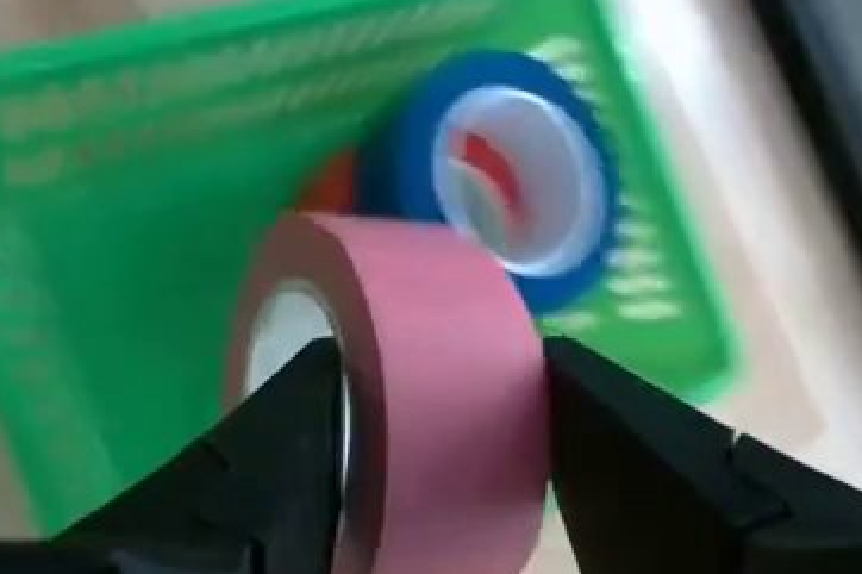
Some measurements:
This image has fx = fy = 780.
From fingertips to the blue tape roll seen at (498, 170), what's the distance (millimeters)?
76

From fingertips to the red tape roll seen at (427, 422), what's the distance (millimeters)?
19

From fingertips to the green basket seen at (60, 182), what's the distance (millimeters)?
109

